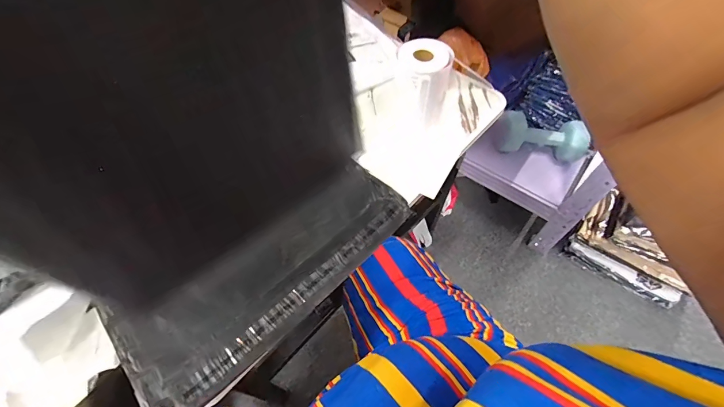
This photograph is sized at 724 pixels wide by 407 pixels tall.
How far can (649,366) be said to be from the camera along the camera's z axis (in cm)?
19.4

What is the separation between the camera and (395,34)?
1.14 meters

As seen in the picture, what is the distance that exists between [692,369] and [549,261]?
0.84m

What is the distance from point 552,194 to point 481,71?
405 millimetres

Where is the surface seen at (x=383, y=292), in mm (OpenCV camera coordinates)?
(29, 125, 488)

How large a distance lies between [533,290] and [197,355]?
0.83 meters

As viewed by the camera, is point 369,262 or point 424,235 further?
point 424,235

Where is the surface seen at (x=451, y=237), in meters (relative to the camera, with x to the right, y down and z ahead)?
(0.255, 0.096, 0.994)

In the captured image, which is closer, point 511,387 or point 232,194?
point 511,387

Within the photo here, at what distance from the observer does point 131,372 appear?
338 mm

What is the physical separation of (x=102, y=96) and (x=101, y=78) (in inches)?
0.61

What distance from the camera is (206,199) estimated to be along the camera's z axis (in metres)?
0.39

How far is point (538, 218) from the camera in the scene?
92.1cm

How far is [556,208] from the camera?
837 mm

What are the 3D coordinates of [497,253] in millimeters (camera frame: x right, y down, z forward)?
(376, 138, 968)

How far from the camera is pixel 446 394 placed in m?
0.29

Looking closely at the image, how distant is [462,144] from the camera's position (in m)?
0.51

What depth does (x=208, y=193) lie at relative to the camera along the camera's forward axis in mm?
388

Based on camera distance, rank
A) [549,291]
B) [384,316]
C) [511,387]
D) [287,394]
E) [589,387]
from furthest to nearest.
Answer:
[549,291], [287,394], [384,316], [511,387], [589,387]

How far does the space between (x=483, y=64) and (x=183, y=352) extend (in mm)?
998

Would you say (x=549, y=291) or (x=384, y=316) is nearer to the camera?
(x=384, y=316)

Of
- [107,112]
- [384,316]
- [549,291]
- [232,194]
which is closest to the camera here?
[107,112]

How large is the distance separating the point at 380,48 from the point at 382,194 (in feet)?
0.97
